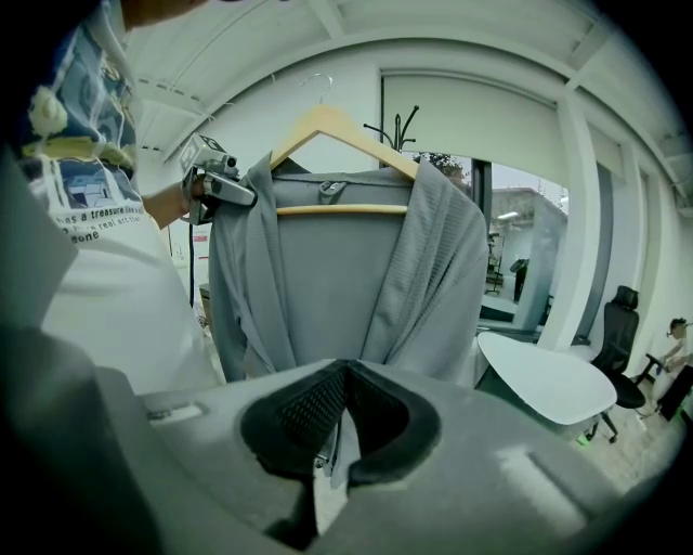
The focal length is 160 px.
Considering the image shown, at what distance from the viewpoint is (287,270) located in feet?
0.781

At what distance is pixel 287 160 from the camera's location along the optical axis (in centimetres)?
20.4

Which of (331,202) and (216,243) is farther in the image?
(216,243)

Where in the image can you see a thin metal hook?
(330,80)

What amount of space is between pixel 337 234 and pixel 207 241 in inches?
71.84

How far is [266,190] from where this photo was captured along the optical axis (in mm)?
213

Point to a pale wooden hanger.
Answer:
[345,123]

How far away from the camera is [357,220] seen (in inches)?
8.07

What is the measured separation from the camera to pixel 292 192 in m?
0.215

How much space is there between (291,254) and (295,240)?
0.070ft

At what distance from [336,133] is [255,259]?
211 mm

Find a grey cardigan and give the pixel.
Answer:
(325, 282)

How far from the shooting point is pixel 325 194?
7.93 inches

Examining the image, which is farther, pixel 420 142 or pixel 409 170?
pixel 420 142

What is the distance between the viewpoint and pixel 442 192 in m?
0.160

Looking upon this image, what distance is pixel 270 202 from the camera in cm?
21.8

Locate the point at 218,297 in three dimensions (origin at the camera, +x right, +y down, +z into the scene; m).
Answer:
(-0.260, 0.041, 0.277)

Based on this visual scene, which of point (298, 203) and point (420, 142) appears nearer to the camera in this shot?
point (298, 203)

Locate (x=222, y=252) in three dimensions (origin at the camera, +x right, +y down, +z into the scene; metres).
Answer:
(-0.222, -0.044, 0.248)

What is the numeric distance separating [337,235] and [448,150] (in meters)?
1.242
